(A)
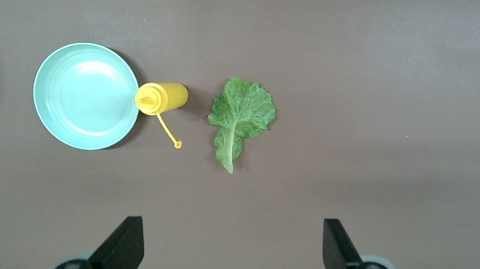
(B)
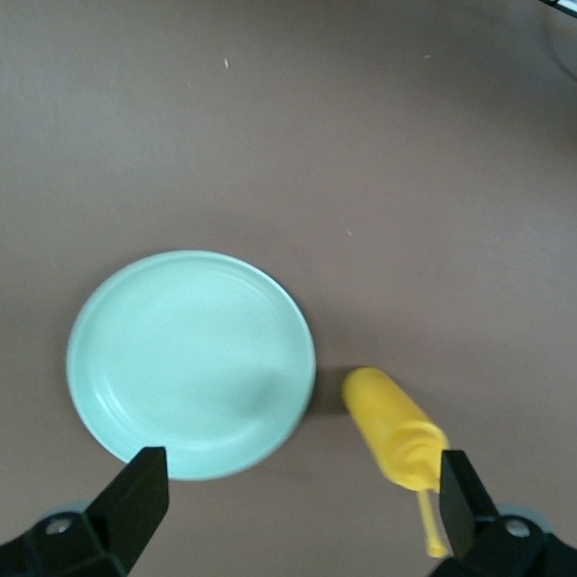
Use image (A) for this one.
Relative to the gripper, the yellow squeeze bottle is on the left.
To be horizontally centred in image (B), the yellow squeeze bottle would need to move left.
